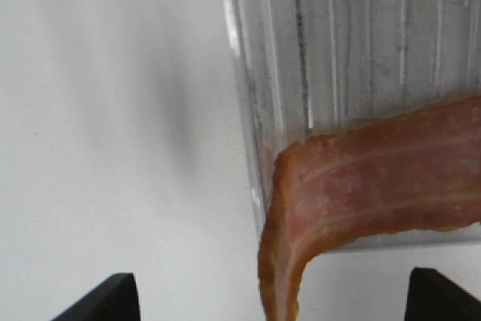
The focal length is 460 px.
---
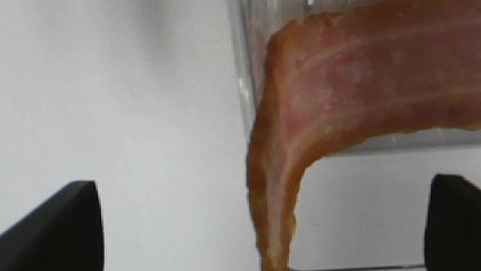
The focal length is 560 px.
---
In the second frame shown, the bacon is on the right.
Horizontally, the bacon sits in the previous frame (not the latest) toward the right.
